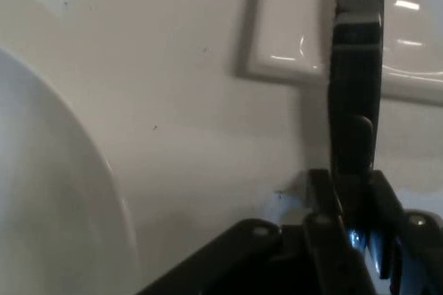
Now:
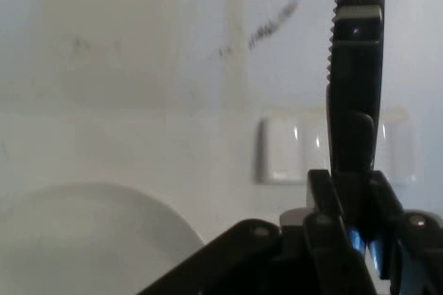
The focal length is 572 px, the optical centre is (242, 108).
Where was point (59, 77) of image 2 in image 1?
out of view
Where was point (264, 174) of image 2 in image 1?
[251, 55]
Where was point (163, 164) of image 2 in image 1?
[65, 16]
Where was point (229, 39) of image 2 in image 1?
out of view
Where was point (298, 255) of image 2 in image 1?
on the gripper
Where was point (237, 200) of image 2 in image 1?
[196, 104]
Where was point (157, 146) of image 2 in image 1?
out of view
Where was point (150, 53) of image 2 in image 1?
out of view
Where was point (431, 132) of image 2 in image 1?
out of view
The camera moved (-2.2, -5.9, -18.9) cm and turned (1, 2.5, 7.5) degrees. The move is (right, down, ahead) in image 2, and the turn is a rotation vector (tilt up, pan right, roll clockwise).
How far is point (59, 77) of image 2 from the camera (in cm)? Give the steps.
Match in image 1: out of view, so can't triangulate
Estimated depth ≈ 39.2 cm
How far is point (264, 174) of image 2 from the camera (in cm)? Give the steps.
Match in image 1: (251, 55)
Lens distortion: small
With the camera's turn undone = (251, 55) rotated by (-1, -2.5, -7.5) degrees = (220, 66)
Parallax in y = 66 - 174 = -108 px
Pixels from centre = 66 - 108 = -42 px
Depth = (focal length × move down - pixels from centre × move ahead) / parallax = (572 × (-5.9) - (-42) × (-18.9)) / (-108) = (-3374.8 - 793.8) / (-108) = -4168.6 / (-108) = 38.6 cm
